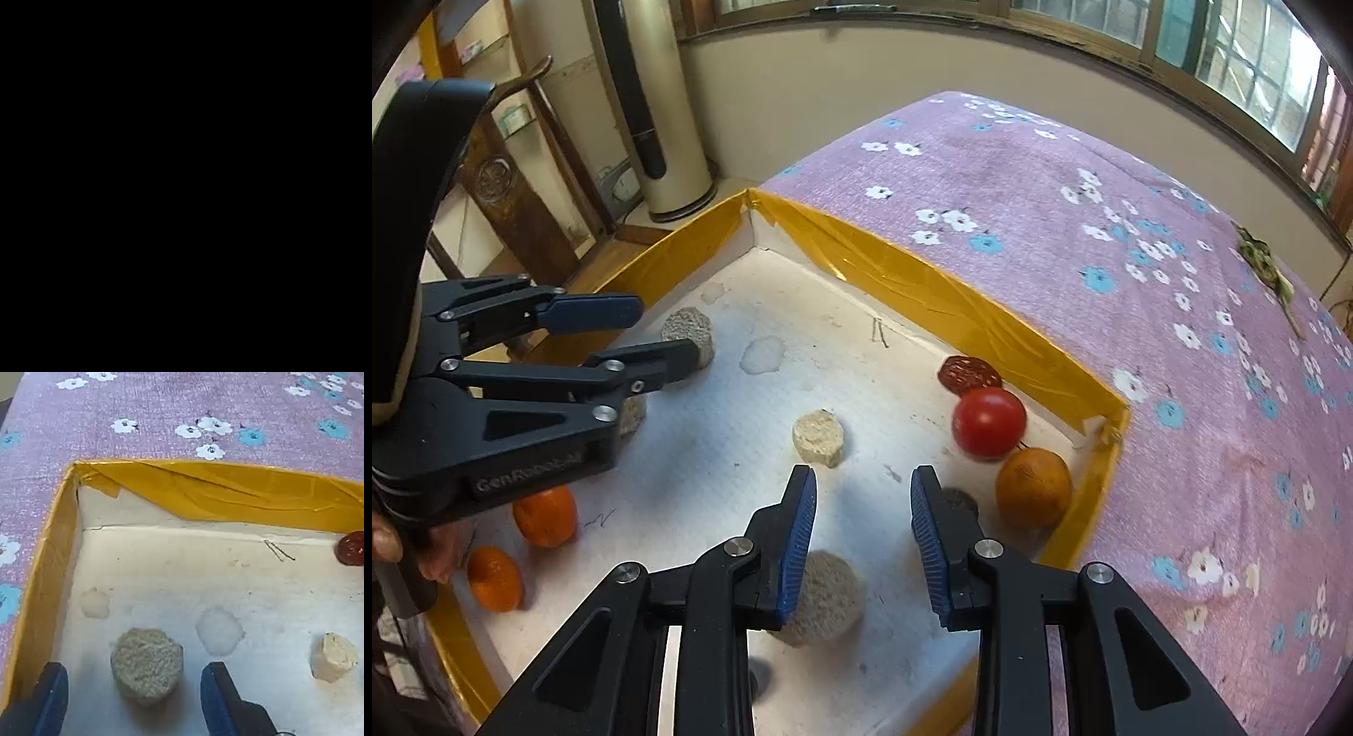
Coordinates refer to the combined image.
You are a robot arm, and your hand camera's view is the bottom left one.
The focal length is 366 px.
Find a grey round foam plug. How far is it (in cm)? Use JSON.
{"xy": [148, 665], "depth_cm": 13.5}
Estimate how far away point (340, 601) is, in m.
0.169
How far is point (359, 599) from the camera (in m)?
0.170
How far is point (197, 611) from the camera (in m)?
0.166
